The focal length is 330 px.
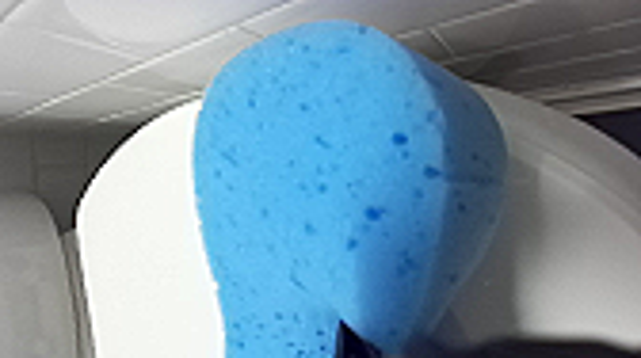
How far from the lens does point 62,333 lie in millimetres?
426

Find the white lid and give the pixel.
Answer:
(143, 249)

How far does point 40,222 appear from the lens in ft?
1.44

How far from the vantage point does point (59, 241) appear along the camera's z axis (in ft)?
1.46

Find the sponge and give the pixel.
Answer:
(326,192)

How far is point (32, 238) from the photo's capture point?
0.42 m

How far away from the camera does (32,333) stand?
0.40 meters
